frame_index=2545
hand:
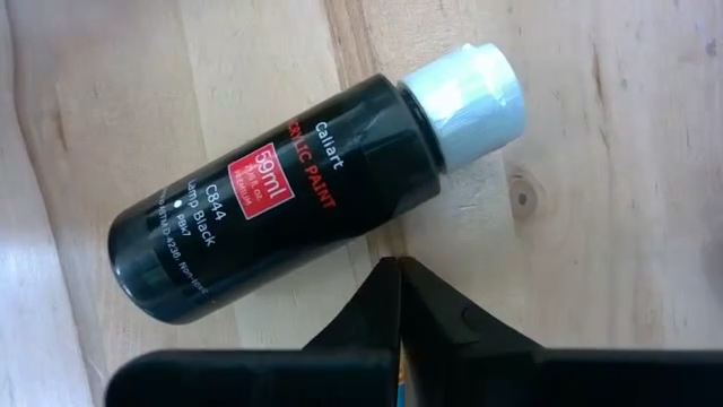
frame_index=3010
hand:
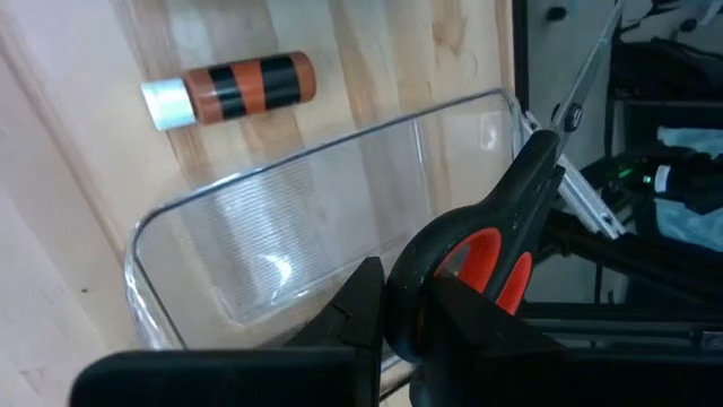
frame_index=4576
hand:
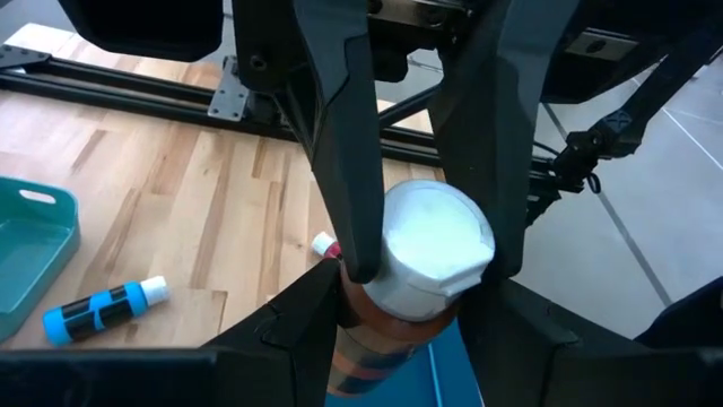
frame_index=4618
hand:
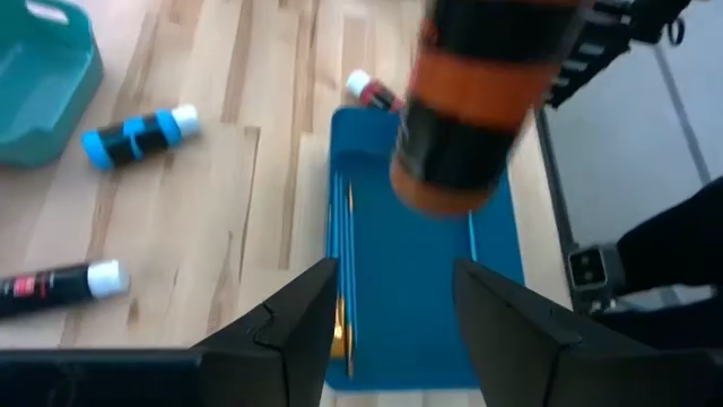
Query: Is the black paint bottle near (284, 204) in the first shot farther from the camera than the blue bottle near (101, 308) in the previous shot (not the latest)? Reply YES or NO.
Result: NO.
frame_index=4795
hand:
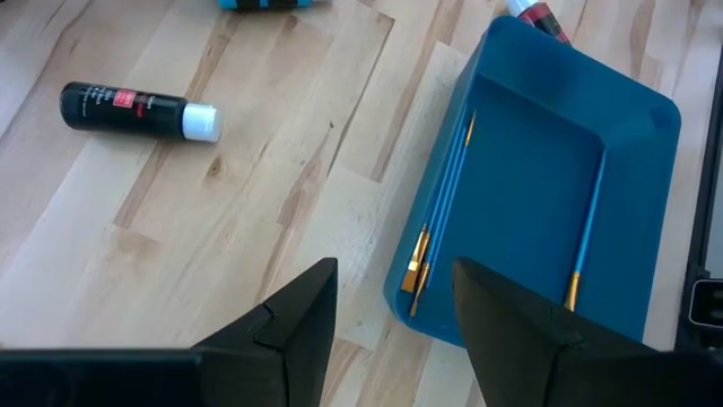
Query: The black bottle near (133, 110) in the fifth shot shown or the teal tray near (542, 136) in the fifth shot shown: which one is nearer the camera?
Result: The black bottle.
